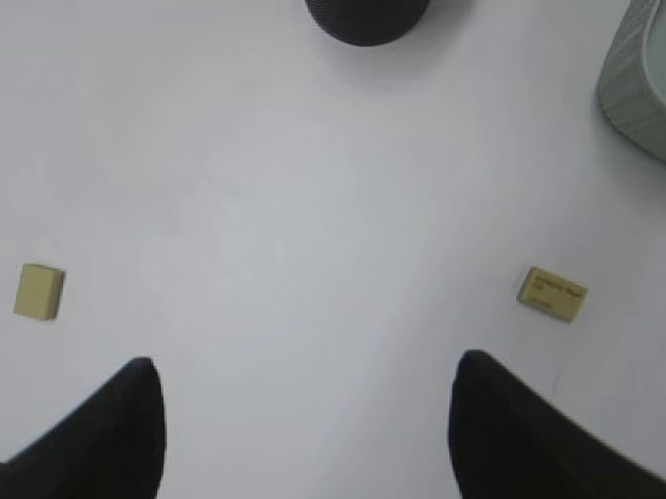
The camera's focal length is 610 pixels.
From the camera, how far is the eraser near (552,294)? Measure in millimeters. ~347 millimeters.
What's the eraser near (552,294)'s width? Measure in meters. ~0.022 meters.
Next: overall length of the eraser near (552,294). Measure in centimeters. ~3.5 centimeters.
